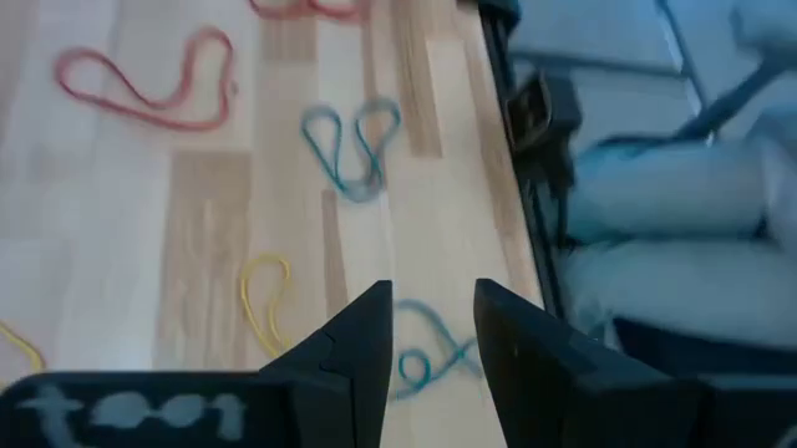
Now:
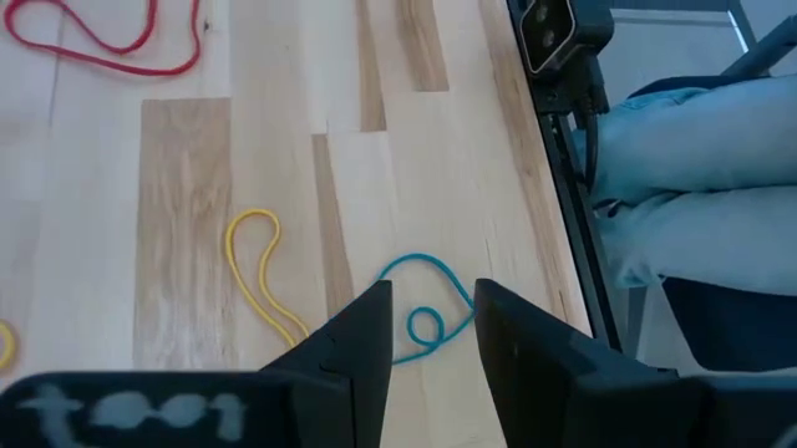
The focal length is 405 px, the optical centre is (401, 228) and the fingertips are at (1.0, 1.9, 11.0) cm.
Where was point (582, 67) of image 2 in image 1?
[557, 149]
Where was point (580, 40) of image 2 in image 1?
[556, 128]
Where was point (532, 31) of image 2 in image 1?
[517, 116]
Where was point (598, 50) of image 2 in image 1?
[570, 136]
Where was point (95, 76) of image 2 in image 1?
[131, 126]
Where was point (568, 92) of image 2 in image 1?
[545, 168]
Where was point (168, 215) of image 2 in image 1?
[189, 256]
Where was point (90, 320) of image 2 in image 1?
[112, 348]
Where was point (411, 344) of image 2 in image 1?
[402, 381]
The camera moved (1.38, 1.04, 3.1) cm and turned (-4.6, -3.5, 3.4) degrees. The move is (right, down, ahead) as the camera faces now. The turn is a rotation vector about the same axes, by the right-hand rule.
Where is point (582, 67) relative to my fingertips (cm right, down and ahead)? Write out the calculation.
Match in image 1: (557, 149)
Lens distortion: small
Corrected for the turn = (557, 149) rotated by (4.6, 3.5, -3.4) degrees = (583, 102)
Parallax in y = 102 − 67 = 35 px
Pixels from centre = 102 − 228 = -126 px
Depth = (focal length × move down − pixels from centre × move ahead) / parallax = (405 × 1.04 − (-126) × 3.1) / 35 = (421.2 − (-390.6)) / 35 = 811.8 / 35 = 23.2 cm
Right of the camera ≈ 10.5 cm
Down from the camera ≈ -9.3 cm
From the fingertips = (right, down, depth) − fingertips = (10.5, -9.3, 23.2) − (1.0, 1.9, 11.0) = (9.5, -11.2, 12.2) cm
Between the fingers? no
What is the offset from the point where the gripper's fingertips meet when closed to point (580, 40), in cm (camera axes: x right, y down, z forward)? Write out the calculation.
Match in image 1: (556, 128)
Lens distortion: small
Corrected for the turn = (556, 128) rotated by (4.6, 3.5, -3.4) degrees = (582, 79)
Parallax in y = 79 − 40 = 39 px
Pixels from centre = 79 − 228 = -149 px
Depth = (focal length × move down − pixels from centre × move ahead) / parallax = (405 × 1.04 − (-149) × 3.1) / 39 = (421.2 − (-461.9)) / 39 = 883.1 / 39 = 22.6 cm
Right of the camera ≈ 10.2 cm
Down from the camera ≈ -10.6 cm
From the fingertips = (right, down, depth) − fingertips = (10.2, -10.6, 22.6) − (1.0, 1.9, 11.0) = (9.2, -12.5, 11.6) cm
Between the fingers? no
